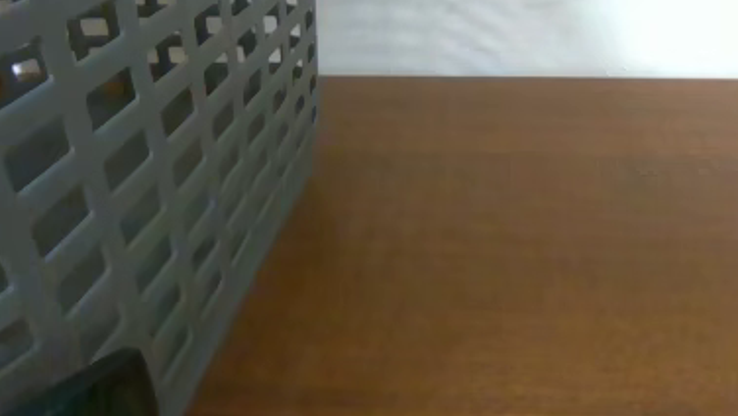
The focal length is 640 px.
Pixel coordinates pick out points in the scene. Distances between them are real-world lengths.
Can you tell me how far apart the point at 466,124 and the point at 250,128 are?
0.25 meters

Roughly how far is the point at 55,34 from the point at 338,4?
18.69 inches

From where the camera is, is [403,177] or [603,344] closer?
[603,344]

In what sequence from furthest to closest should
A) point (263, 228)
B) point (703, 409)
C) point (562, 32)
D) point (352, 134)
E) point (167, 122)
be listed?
point (562, 32) → point (352, 134) → point (263, 228) → point (703, 409) → point (167, 122)

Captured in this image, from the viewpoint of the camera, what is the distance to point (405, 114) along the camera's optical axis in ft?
1.85

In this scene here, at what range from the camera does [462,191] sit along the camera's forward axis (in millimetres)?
450

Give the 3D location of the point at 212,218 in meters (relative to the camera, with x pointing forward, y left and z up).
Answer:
(0.299, 0.068, -0.004)

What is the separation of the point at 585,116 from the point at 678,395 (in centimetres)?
29.5

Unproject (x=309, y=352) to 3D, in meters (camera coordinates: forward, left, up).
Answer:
(0.342, 0.029, -0.073)

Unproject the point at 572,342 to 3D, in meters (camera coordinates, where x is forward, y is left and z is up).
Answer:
(0.322, -0.104, -0.069)

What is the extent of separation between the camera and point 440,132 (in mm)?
528

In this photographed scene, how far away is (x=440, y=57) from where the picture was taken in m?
0.63

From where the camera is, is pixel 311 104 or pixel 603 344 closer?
pixel 603 344

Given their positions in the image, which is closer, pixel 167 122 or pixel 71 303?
pixel 71 303

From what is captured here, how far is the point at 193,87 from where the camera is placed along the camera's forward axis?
0.26 metres

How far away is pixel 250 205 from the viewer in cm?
34.6

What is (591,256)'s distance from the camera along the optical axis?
0.38 m

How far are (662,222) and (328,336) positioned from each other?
0.725 feet

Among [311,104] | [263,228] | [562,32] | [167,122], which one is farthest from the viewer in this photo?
[562,32]

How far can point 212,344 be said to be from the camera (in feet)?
1.10

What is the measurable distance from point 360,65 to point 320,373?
15.85 inches

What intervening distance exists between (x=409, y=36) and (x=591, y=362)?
0.41m

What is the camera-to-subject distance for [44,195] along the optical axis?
0.616ft
